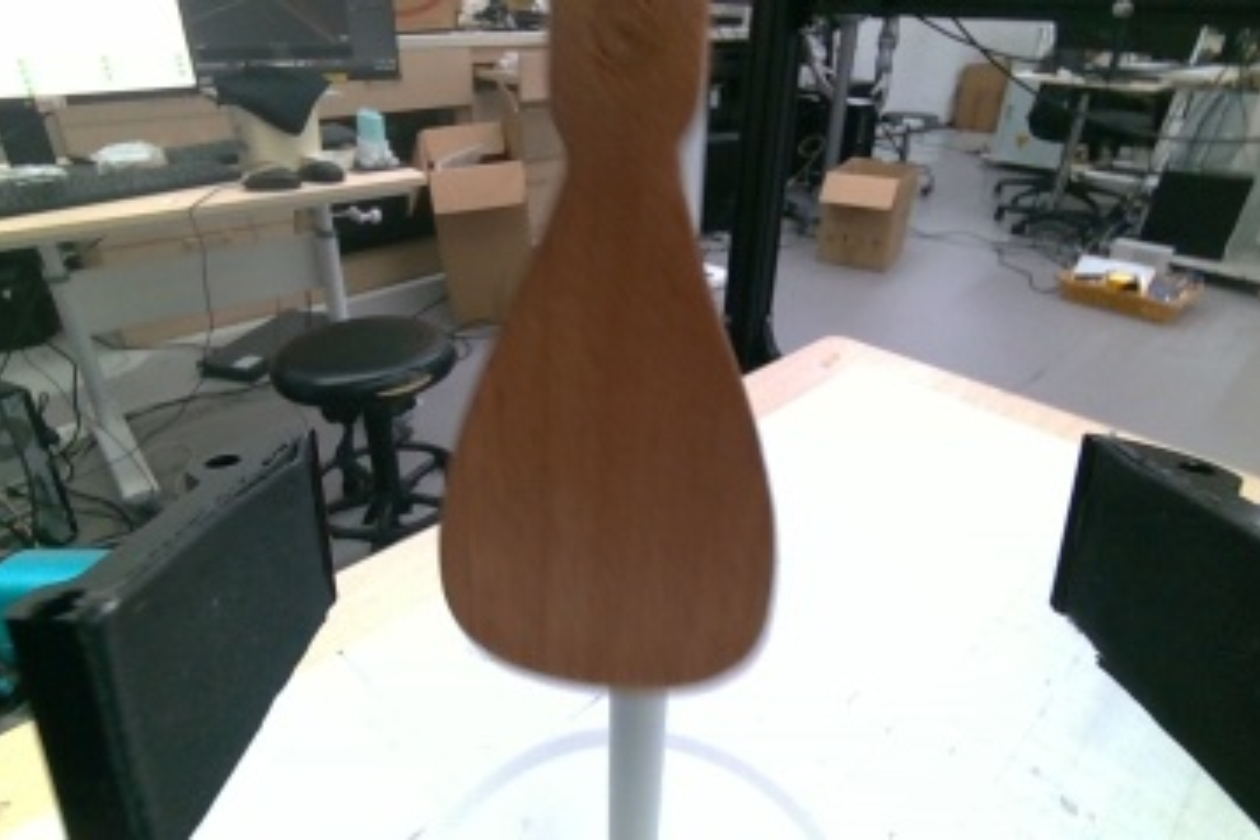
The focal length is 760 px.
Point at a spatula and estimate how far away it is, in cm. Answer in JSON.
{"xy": [607, 547], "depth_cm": 17.0}
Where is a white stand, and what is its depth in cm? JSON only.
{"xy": [638, 803], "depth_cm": 25.6}
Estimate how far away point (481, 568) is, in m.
0.176
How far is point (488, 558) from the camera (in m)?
0.174
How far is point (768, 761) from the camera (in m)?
0.398
